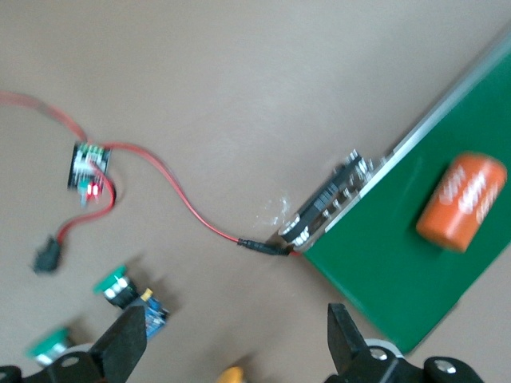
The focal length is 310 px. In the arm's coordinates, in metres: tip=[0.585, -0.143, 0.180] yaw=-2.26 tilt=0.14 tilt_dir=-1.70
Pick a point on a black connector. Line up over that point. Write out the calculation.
Black connector: at (46, 259)
Going straight down, the gripper lands at: (229, 247)
Error right in the picture ≈ -0.191 m
Error up in the picture ≈ -0.003 m
Picture right, in the arm's axes = (cos(yaw), sin(yaw)) = (cos(-2.26), sin(-2.26)) = (-0.636, -0.772)
Picture up, in the arm's axes = (-sin(yaw), cos(yaw)) = (0.772, -0.636)
Move = error right × picture right + error up × picture up = -0.191 × (-0.636, -0.772) + (-0.003) × (0.772, -0.636) = (0.119, 0.149) m
New position = tip + move = (0.585, -0.143) + (0.119, 0.149) = (0.704, 0.006) m
Length of the move = √(0.119² + 0.149²) = 0.191 m
Lined up already (within 0.02 m)? 0.191 ≥ 0.02, so no
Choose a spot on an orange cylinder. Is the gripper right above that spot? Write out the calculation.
Orange cylinder: at (460, 203)
Going straight down, the gripper lands at: (229, 247)
Error right in the picture ≈ 0.208 m
Error up in the picture ≈ 0.050 m
Picture right, in the arm's axes = (cos(yaw), sin(yaw)) = (cos(-2.26), sin(-2.26)) = (-0.636, -0.772)
Picture up, in the arm's axes = (-sin(yaw), cos(yaw)) = (0.772, -0.636)
Move = error right × picture right + error up × picture up = 0.208 × (-0.636, -0.772) + 0.050 × (0.772, -0.636) = (-0.094, -0.192) m
New position = tip + move = (0.585, -0.143) + (-0.094, -0.192) = (0.491, -0.335) m
Length of the move = √((-0.094)² + (-0.192)²) = 0.214 m
Lined up (within 0.02 m)? 0.214 ≥ 0.02, so no
